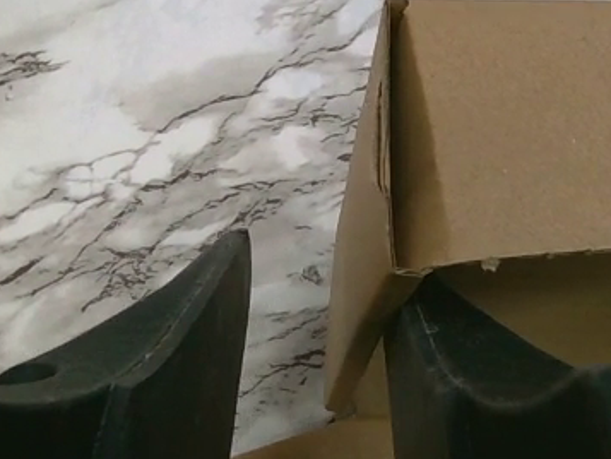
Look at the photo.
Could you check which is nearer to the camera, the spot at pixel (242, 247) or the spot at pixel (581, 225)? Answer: The spot at pixel (581, 225)
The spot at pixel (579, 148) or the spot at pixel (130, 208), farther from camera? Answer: The spot at pixel (130, 208)
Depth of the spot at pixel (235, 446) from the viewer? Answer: 18.3 cm
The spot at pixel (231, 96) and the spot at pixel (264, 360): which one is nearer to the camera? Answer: The spot at pixel (264, 360)
